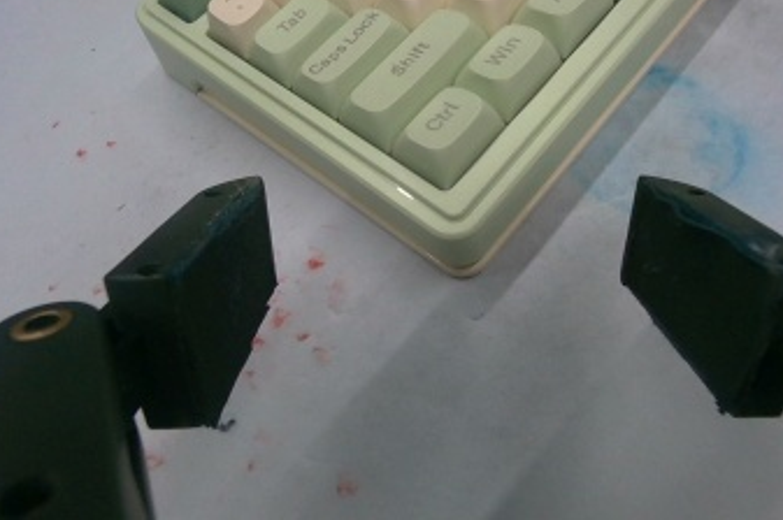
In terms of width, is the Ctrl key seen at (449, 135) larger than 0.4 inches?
yes
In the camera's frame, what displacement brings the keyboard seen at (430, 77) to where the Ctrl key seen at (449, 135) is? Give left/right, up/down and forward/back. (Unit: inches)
0.2 inches right, then 0.6 inches down, then 0.4 inches back
